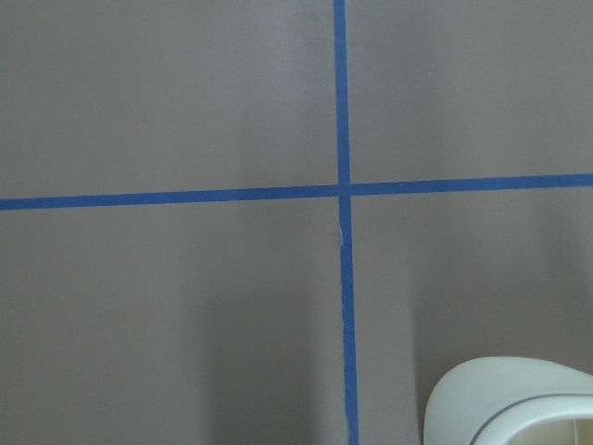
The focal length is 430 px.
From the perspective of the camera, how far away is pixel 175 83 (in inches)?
15.18

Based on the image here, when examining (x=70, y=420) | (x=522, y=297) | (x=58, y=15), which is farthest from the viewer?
(x=58, y=15)

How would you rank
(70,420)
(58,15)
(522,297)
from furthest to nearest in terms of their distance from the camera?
(58,15), (70,420), (522,297)

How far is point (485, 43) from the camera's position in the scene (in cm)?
36.1

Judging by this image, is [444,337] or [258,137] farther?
[258,137]

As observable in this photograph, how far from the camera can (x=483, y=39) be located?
0.361 meters

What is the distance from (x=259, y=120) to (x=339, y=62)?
8.5cm

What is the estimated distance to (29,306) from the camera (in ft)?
1.243

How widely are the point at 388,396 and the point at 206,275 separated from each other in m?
0.178

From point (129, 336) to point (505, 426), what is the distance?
0.293 m

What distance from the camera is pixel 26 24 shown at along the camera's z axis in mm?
409

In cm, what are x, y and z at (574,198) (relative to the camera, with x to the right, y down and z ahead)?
(22.0, -1.8, 34.1)

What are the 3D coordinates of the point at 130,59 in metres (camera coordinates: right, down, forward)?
(-0.154, -0.148, 0.393)

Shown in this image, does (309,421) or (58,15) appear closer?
(309,421)

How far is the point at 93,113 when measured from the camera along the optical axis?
39.1 centimetres

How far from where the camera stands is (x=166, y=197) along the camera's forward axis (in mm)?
376

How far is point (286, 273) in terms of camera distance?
358 millimetres

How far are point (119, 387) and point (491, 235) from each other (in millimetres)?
334

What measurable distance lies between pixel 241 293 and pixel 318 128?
15.5 centimetres

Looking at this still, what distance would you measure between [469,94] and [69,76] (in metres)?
0.359

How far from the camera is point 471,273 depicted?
0.343 m

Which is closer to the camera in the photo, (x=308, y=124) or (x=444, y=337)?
(x=444, y=337)

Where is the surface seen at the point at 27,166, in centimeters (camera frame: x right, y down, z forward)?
(-24.9, -5.0, 39.3)
